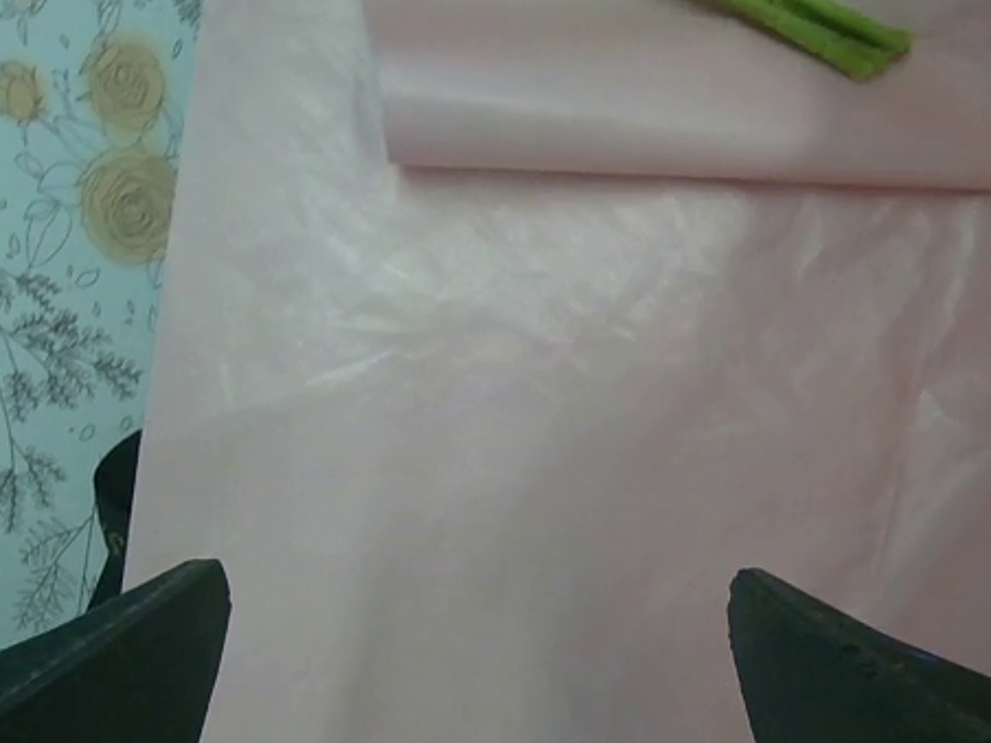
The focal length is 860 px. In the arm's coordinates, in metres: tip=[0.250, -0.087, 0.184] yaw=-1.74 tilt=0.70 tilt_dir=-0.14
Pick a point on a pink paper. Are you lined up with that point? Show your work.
Pink paper: pixel (483, 424)
Going straight down, the gripper lands at: (491, 452)
Offset right in the image ≈ -0.003 m
Offset up in the image ≈ 0.010 m
Image right, in the arm's axes = (cos(yaw), sin(yaw)) = (cos(-1.74), sin(-1.74)) = (-0.168, -0.986)
Image up, in the arm's axes = (-sin(yaw), cos(yaw)) = (0.986, -0.168)
Move = offset right · image right + offset up · image up = -0.003 · (-0.168, -0.986) + 0.010 · (0.986, -0.168) = (0.010, 0.001) m
Goal = tip + move = (0.250, -0.087) + (0.010, 0.001) = (0.260, -0.086) m
Distance to move = √(0.010² + 0.001²) = 0.010 m
Lined up (within 0.02 m)? 0.010 < 0.02, so yes
